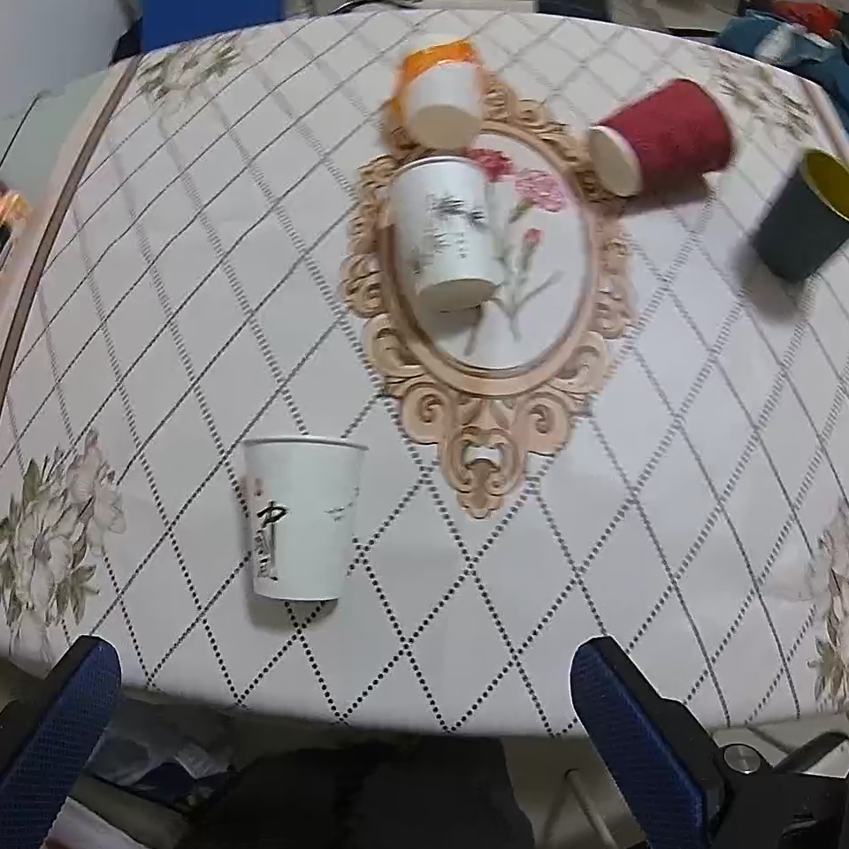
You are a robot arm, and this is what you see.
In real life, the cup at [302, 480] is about 9 cm long.
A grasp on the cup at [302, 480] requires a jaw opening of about 6 cm.
